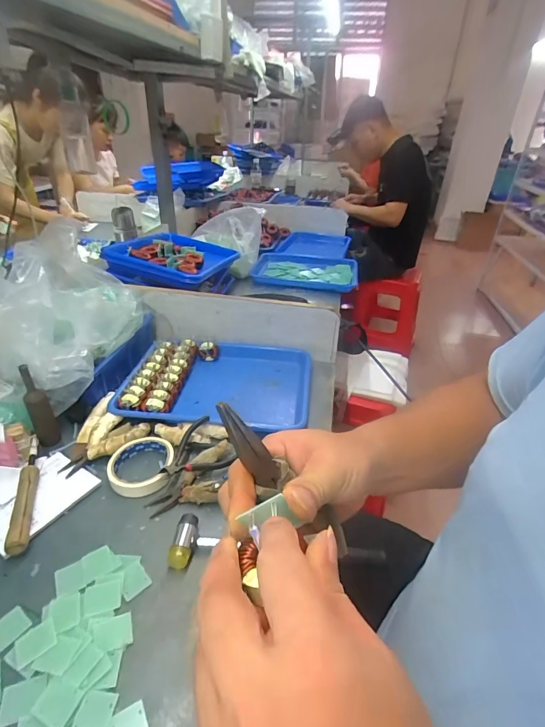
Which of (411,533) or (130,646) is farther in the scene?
(411,533)

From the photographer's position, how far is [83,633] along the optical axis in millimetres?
378

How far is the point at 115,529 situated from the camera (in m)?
0.485

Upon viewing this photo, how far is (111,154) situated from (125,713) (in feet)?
7.543

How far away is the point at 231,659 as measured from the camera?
14.7 centimetres

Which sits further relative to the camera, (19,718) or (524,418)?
(19,718)

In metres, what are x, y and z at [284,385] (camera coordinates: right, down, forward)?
(0.023, 0.043, 0.740)

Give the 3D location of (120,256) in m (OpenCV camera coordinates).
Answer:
(-0.353, -0.248, 0.892)

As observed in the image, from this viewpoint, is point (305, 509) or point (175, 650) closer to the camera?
point (305, 509)

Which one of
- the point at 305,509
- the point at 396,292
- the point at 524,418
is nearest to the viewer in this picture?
the point at 305,509

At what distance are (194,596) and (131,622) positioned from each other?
0.065m

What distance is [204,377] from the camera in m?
0.764

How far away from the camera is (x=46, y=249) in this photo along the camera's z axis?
0.723m

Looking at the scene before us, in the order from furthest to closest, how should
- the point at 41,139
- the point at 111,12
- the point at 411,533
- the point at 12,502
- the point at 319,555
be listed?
the point at 41,139 → the point at 111,12 → the point at 411,533 → the point at 12,502 → the point at 319,555

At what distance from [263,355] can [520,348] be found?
50.2 cm

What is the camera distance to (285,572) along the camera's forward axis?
6.33 inches

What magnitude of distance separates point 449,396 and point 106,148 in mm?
2222

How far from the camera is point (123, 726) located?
32.6cm

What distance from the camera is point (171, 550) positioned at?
442 mm

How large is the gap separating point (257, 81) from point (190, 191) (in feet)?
1.511

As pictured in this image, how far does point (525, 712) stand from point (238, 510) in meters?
0.182

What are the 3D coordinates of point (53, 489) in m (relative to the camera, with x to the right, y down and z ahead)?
(-0.298, 0.171, 0.524)

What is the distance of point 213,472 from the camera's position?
56.0 cm
